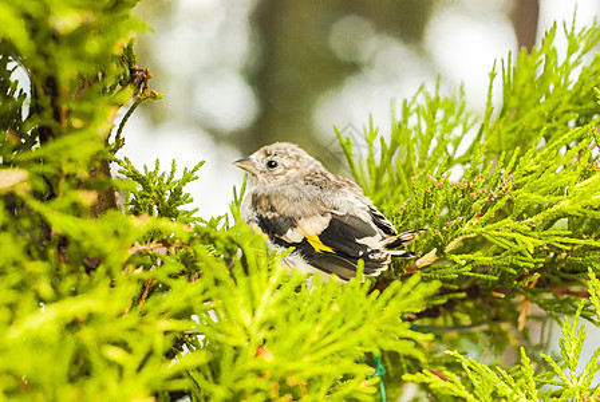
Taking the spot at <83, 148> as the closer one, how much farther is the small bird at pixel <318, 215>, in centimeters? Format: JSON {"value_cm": 11.1}
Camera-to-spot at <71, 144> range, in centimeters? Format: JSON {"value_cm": 21.3}
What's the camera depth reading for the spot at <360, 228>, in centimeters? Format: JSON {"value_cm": 30.4}
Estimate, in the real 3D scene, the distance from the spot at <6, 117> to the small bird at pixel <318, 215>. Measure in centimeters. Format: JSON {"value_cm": 15.5}
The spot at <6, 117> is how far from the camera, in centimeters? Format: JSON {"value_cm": 24.8}
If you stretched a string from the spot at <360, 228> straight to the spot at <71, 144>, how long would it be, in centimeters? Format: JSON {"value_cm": 14.7}
